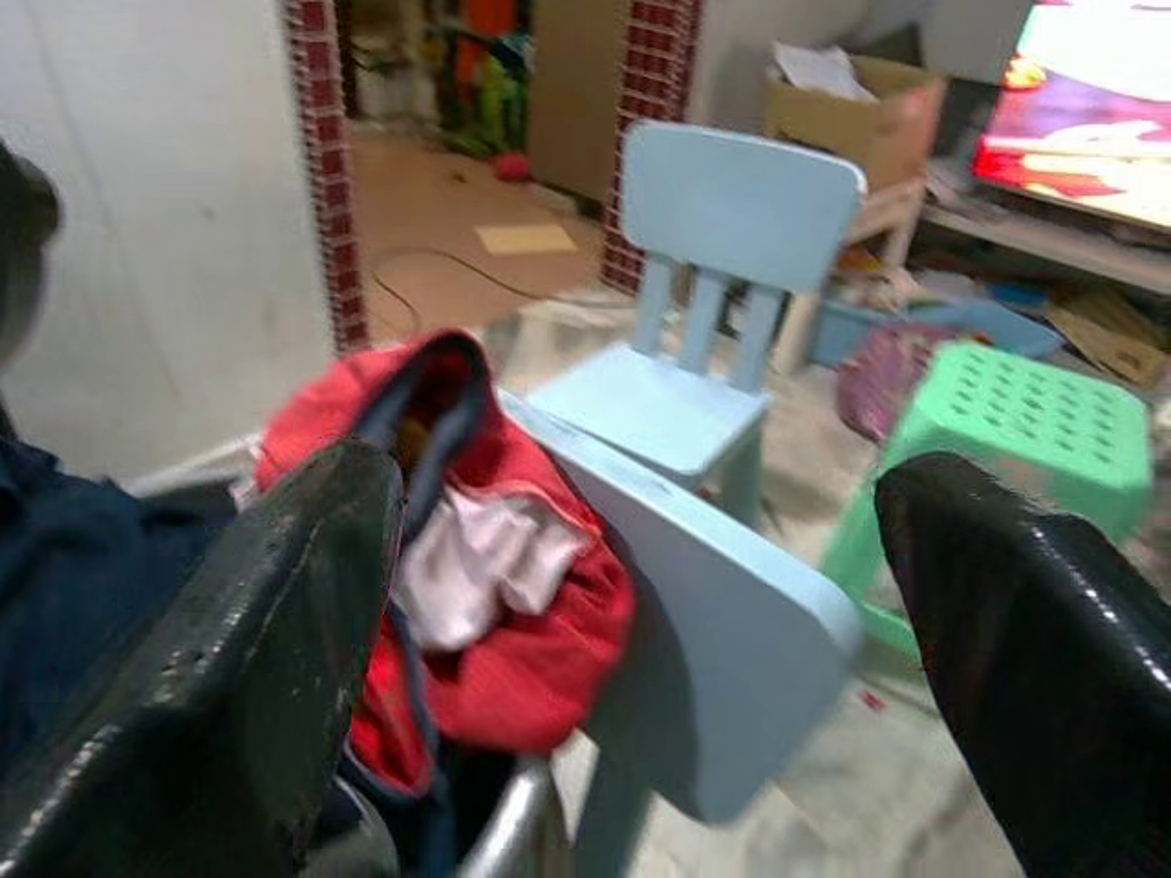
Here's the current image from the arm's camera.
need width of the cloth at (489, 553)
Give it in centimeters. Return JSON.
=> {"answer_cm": 6.9}
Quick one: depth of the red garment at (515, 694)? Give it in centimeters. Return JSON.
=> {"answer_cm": 33.6}
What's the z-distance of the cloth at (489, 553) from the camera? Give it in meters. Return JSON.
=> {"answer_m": 0.360}
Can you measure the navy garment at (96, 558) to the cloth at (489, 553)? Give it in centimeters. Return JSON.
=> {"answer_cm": 17.4}
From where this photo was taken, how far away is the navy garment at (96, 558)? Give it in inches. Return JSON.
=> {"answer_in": 12.9}
